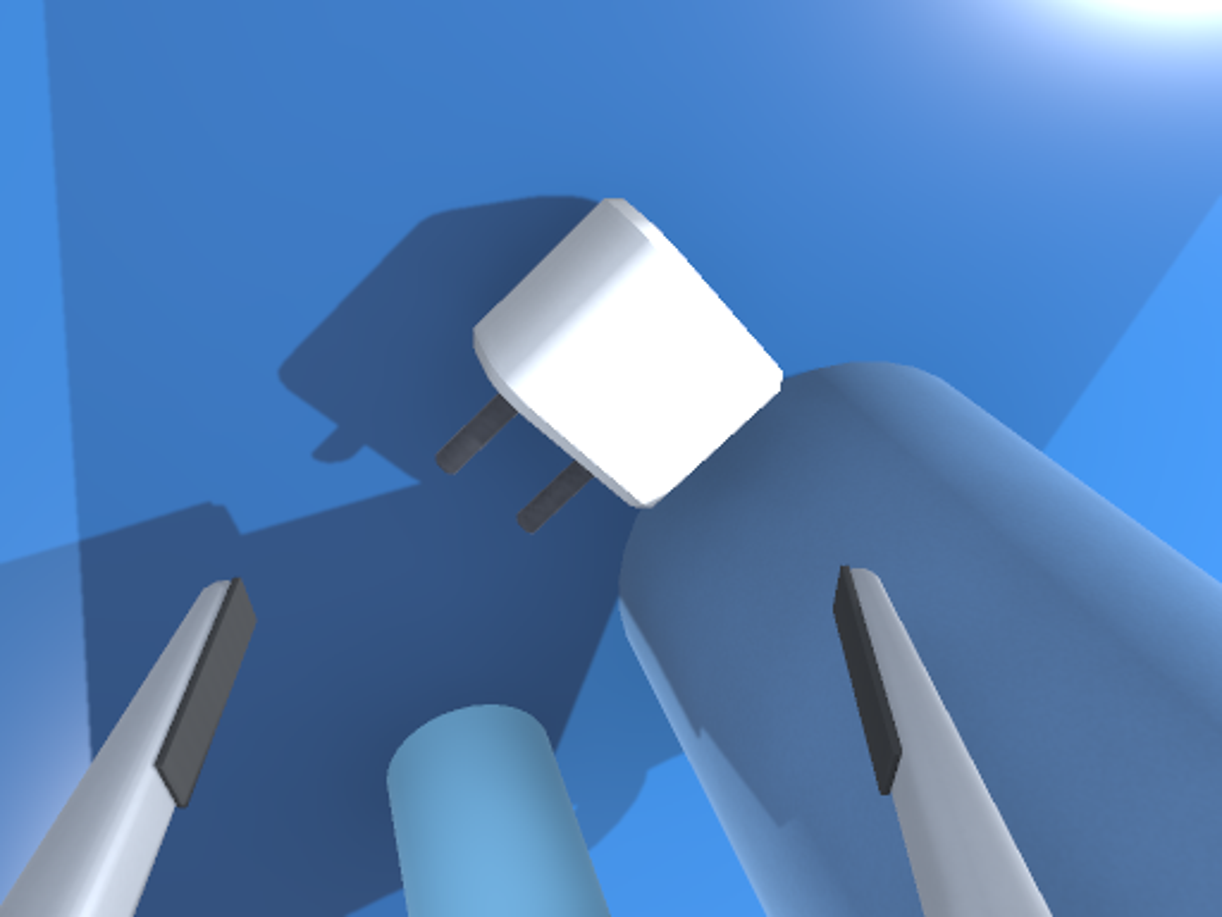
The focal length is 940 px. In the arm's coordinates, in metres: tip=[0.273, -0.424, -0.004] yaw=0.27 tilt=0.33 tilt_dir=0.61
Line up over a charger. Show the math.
Charger: pixel (616, 364)
Going straight down, the gripper lands at: (475, 431)
Offset right in the image ≈ 0.017 m
Offset up in the image ≈ 0.021 m
Image right, in the arm's axes = (cos(yaw), sin(yaw)) = (cos(0.27), sin(0.27)) = (0.964, 0.267)
Image up, in the arm's axes = (-sin(yaw), cos(yaw)) = (-0.267, 0.964)
Move = offset right · image right + offset up · image up = 0.017 · (0.964, 0.267) + 0.021 · (-0.267, 0.964) = (0.011, 0.025) m
New position = tip + move = (0.273, -0.424) + (0.011, 0.025) = (0.284, -0.399) m
Length of the move = √(0.011² + 0.025²) = 0.027 m
Lined up before the move (within 0.02 m)? 0.027 ≥ 0.02, so no
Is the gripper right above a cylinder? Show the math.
Cylinder: pixel (488, 820)
Going straight down, the gripper lands at: (475, 431)
Offset right in the image ≈ -0.010 m
Offset up in the image ≈ -0.065 m
Image right, in the arm's axes = (cos(yaw), sin(yaw)) = (cos(0.27), sin(0.27)) = (0.964, 0.267)
Image up, in the arm's axes = (-sin(yaw), cos(yaw)) = (-0.267, 0.964)
Move = offset right · image right + offset up · image up = -0.010 · (0.964, 0.267) + (-0.065) · (-0.267, 0.964) = (0.008, -0.065) m
New position = tip + move = (0.273, -0.424) + (0.008, -0.065) = (0.281, -0.489) m
Length of the move = √(0.008² + (-0.065)²) = 0.065 m
Lined up (within 0.02 m)? 0.065 ≥ 0.02, so no
